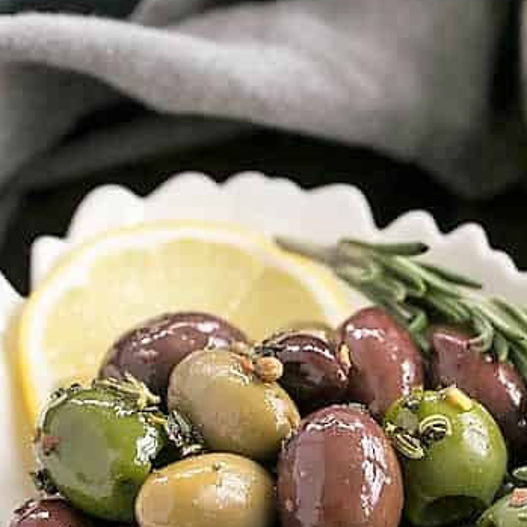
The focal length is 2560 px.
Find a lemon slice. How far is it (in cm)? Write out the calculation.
Position in the image: (162, 287)
Edge pixels: (20, 323), (331, 272)
Size in pixels = √((331 - 20)² + (323 - 272)²) = 315 px
Real size ≈ 5.7 cm
Depth = focal length × real size / size in pixels = 2560 × 5.7 / 315 = 46.3 cm
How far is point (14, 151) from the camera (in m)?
0.508
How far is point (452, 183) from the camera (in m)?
0.535
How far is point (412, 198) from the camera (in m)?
0.540
